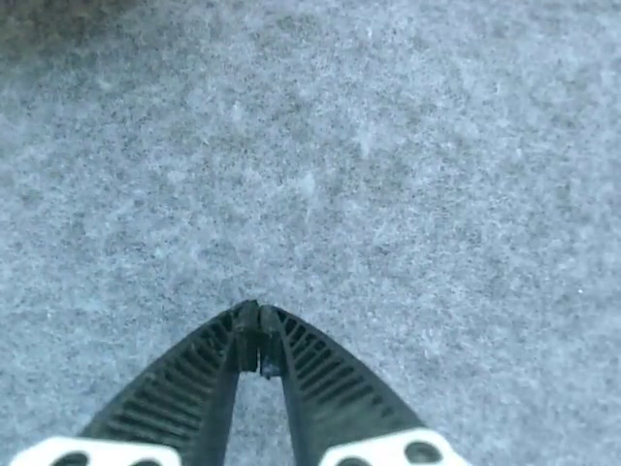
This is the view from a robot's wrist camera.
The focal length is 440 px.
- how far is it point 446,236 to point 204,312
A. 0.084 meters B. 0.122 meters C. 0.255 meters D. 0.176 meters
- A. 0.084 meters
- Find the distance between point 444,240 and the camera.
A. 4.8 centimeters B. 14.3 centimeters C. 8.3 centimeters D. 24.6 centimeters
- B. 14.3 centimeters
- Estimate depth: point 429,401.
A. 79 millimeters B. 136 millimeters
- B. 136 millimeters
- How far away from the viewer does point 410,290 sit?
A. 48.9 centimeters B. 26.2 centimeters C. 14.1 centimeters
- C. 14.1 centimeters
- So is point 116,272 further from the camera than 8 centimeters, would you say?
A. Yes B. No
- A. Yes
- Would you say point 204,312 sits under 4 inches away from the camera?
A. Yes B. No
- B. No
